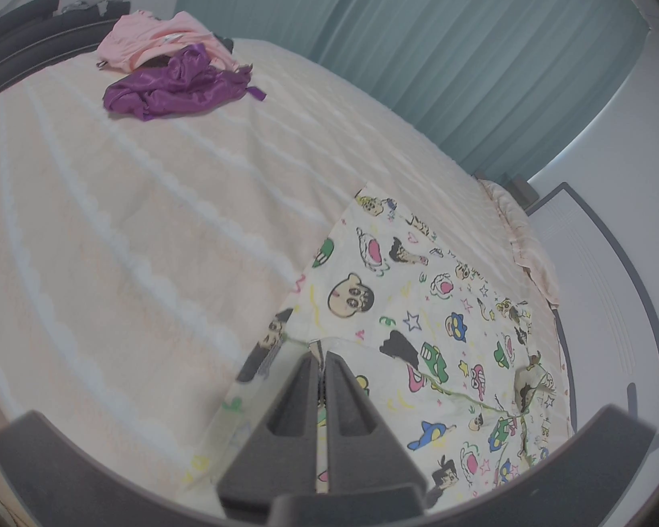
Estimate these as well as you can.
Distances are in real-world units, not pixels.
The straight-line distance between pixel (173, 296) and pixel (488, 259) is 608mm.
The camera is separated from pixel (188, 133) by 203mm.
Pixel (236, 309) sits 145mm from the camera.
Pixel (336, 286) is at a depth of 191mm.
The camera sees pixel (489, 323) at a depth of 290mm.
